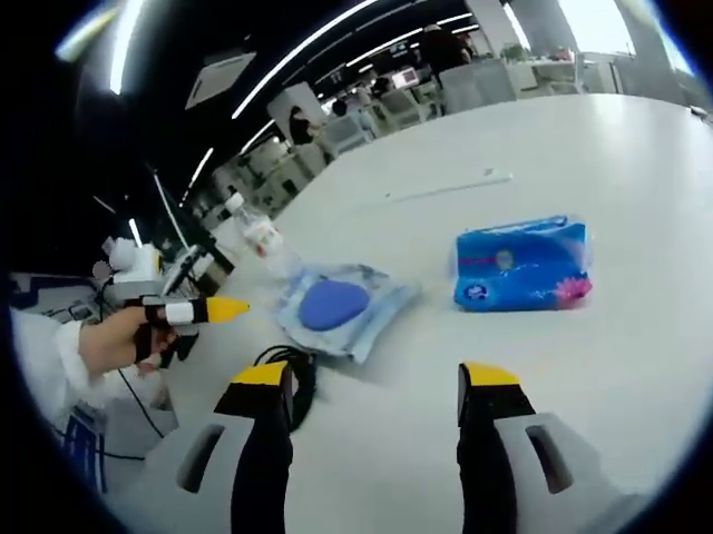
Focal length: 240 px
Query: Along the viewing direction, how far away is the spot at pixel (263, 174)?
A. 239.4 centimeters
B. 467.0 centimeters
Result: B. 467.0 centimeters
Query: Which has the larger depth value, the spot at pixel (440, 393) or the spot at pixel (235, 368)?
A. the spot at pixel (440, 393)
B. the spot at pixel (235, 368)
Result: B. the spot at pixel (235, 368)
Query: Tell me the distance from the camera to the spot at pixel (560, 275).
A. 15.2 centimeters
B. 31.4 centimeters
Result: A. 15.2 centimeters
Query: How much greater is the camera distance to the spot at pixel (306, 148) than to the spot at pixel (302, 278)?
A. 299.2 centimeters
B. 160.8 centimeters
Result: A. 299.2 centimeters
Query: What distance is the spot at pixel (215, 365) from the camera at?
A. 33.4 centimeters
B. 47.6 centimeters
Result: A. 33.4 centimeters
Query: What is the true 3D distance from the spot at pixel (235, 368) to the spot at pixel (440, 393)?
A. 128.7 centimeters
B. 15.3 centimeters
C. 31.1 centimeters
D. 63.3 centimeters
Result: C. 31.1 centimeters
Query: Please compute the straight-line distance between the spot at pixel (263, 174) and the spot at pixel (306, 148).
A. 193.5 centimeters
B. 322.9 centimeters
Result: A. 193.5 centimeters
